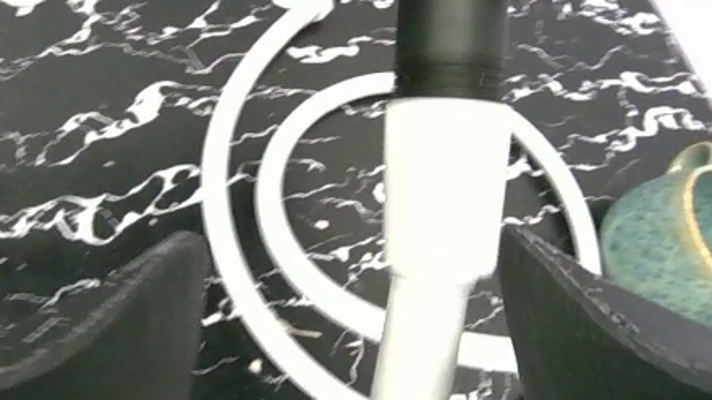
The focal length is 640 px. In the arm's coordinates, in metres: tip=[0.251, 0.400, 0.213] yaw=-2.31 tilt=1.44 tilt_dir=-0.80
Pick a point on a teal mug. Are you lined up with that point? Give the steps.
Teal mug: pixel (693, 240)
Spot straight below the gripper: (348, 240)
Gap right in the image ≈ 0.275 m
Gap up in the image ≈ 0.093 m
Image right, in the arm's axes = (cos(yaw), sin(yaw)) = (cos(-2.31), sin(-2.31)) = (-0.674, -0.739)
Image up, in the arm's axes = (-sin(yaw), cos(yaw)) = (0.739, -0.674)
Move = gap right × image right + gap up × image up = 0.275 × (-0.674, -0.739) + 0.093 × (0.739, -0.674) = (-0.117, -0.266) m
Target = tip + move = (0.251, 0.400) + (-0.117, -0.266) = (0.134, 0.134) m
Distance to move = √((-0.117)² + (-0.266)²) = 0.291 m
Lined up (within 0.02 m)? 0.291 ≥ 0.02, so no
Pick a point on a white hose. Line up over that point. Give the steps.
White hose: pixel (308, 4)
Spot straight below the gripper: (348, 240)
Gap right in the image ≈ 0.045 m, ignoring height (the point only appears left of the landing spot because of the viewpoint)
Gap up in the image ≈ 0.252 m
Image right, in the arm's axes = (cos(yaw), sin(yaw)) = (cos(-2.31), sin(-2.31)) = (-0.674, -0.739)
Image up, in the arm's axes = (-sin(yaw), cos(yaw)) = (0.739, -0.674)
Move = gap right × image right + gap up × image up = 0.045 × (-0.674, -0.739) + 0.252 × (0.739, -0.674) = (0.156, -0.203) m
Target = tip + move = (0.251, 0.400) + (0.156, -0.203) = (0.407, 0.197) m
Distance to move = √(0.156² + (-0.203)²) = 0.256 m
Lined up to begin with (within 0.02 m)? 0.256 ≥ 0.02, so no
